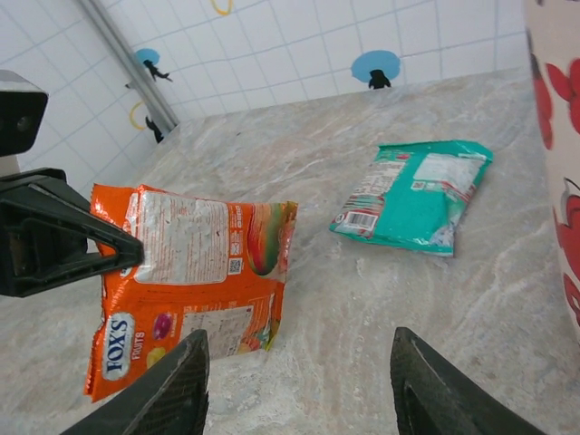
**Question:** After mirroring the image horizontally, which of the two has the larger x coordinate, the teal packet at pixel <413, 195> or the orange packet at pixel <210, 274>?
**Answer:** The orange packet.

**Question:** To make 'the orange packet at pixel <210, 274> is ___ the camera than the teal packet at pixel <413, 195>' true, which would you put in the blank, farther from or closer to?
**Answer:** Closer to.

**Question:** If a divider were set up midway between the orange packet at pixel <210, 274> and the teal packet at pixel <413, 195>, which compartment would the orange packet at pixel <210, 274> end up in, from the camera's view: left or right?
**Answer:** Left.

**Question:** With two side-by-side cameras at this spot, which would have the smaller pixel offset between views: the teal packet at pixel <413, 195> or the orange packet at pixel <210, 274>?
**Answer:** The teal packet.

